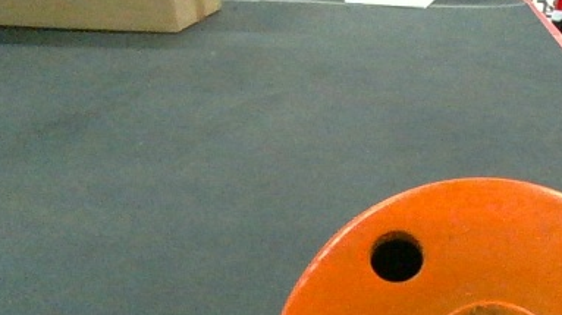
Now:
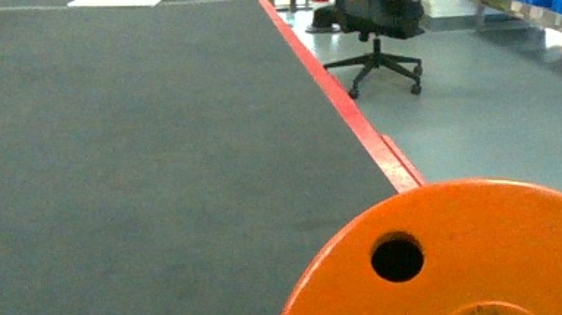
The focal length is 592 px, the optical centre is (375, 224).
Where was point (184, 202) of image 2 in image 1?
hidden
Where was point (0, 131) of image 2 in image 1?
[296, 125]
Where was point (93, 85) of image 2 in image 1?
[376, 87]
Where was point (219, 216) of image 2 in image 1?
hidden
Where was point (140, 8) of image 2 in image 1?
[412, 8]
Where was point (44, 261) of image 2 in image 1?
hidden
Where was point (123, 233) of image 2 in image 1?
hidden
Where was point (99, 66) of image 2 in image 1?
[379, 67]
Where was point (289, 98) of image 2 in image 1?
out of view
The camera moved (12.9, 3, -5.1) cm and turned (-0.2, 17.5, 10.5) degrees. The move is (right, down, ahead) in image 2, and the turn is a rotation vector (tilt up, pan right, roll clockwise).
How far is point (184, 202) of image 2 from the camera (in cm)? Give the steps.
Same point in image 1: hidden, so can't triangulate
Depth by eye ≈ 59.7 cm
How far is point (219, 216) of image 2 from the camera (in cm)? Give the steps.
Same point in image 1: hidden, so can't triangulate
Depth by eye ≈ 57.4 cm
